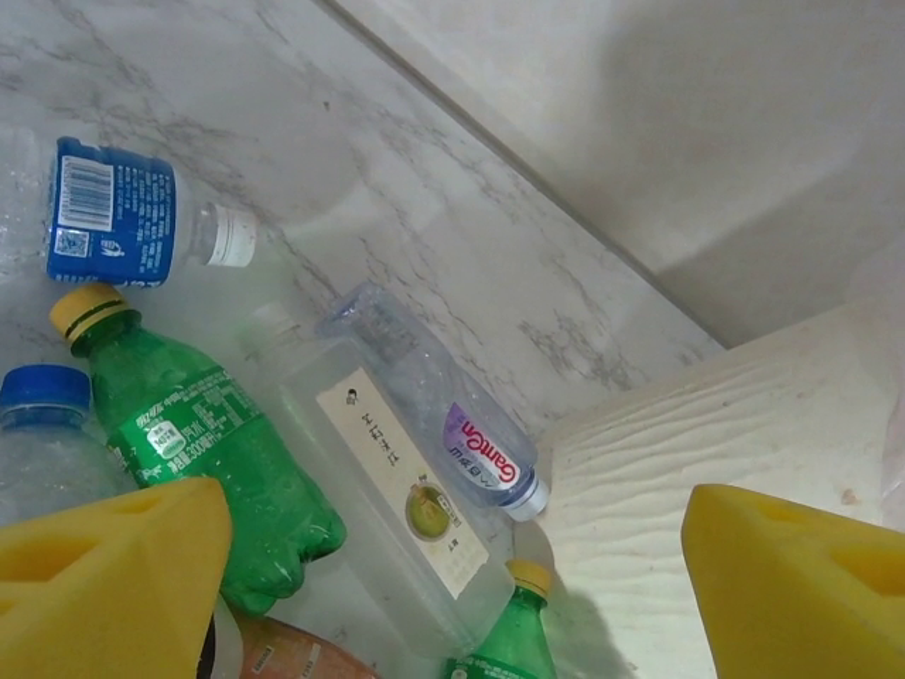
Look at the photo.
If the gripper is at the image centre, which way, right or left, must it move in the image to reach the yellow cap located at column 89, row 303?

Left

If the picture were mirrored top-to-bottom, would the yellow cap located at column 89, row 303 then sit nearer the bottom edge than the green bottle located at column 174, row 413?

Yes

